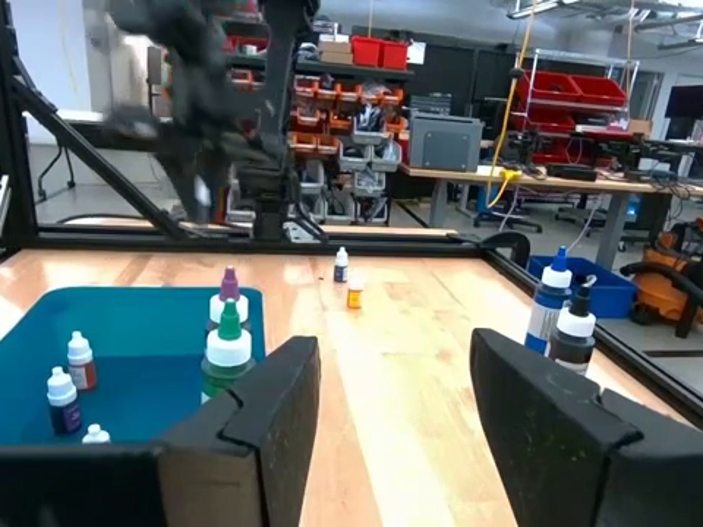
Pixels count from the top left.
If the gripper swept sideways toward the green cap at 229,324, which of its sides, right or left, would the gripper reach last, as seen from the camera? left
Where should a robot be, right or left of the bottle at 63,400, to pull it away from the side edge of the picture it's nearest? right
If this shot were printed on clear film and looked at from the back, would the black cap at 580,299 appear on the right or left of the green cap at 229,324? left
Which thirds line would the black cap at 580,299 have to cross the centre of the frame to reach: right or left? left
Facing the lens head-on, would the bottle at 63,400 be off to your left or right? right
